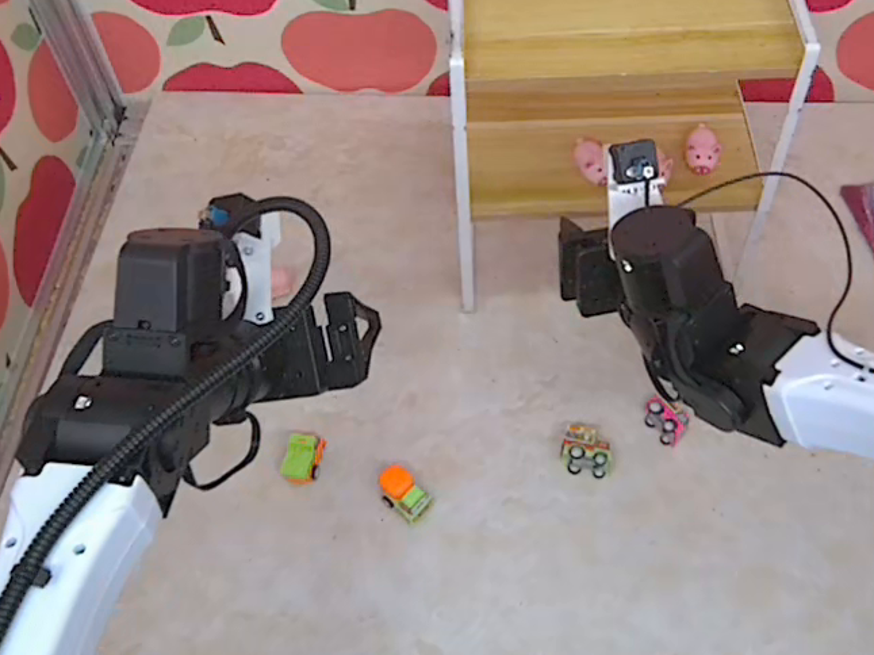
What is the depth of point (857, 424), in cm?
58.4
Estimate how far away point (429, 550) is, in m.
0.891
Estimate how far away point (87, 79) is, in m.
1.213
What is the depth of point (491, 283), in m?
1.072
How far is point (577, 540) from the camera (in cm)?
89.2
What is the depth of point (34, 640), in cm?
44.7
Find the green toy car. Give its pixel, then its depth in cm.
(302, 463), 91.8 cm
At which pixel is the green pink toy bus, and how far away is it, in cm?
(582, 451), 91.8 cm
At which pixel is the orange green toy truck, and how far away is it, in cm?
(398, 486), 89.2 cm
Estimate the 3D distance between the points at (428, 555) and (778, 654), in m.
0.312
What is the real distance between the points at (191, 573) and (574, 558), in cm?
33.8
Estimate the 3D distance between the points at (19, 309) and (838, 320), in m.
0.876
